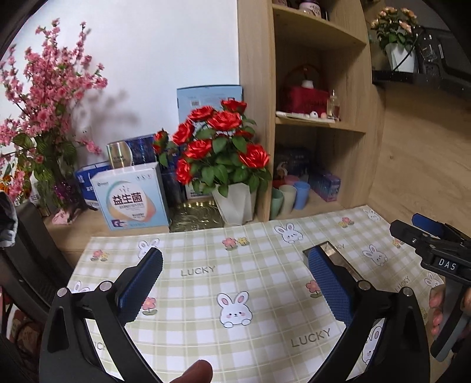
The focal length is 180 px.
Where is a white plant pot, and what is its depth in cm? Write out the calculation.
Pixel: (236, 209)
Edge pixels: (218, 209), (255, 200)
Size in pixels = √((255 − 218)² + (209 − 200)²) = 38 px
Physical size ≈ 13.1 cm
Distance from the camera = focal length × physical size / size in pixels = 180 × 13.1 / 38 = 62.1 cm
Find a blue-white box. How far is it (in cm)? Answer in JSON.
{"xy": [129, 194], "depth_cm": 57.4}
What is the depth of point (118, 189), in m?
0.55
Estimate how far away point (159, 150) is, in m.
0.52
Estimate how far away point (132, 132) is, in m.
0.73
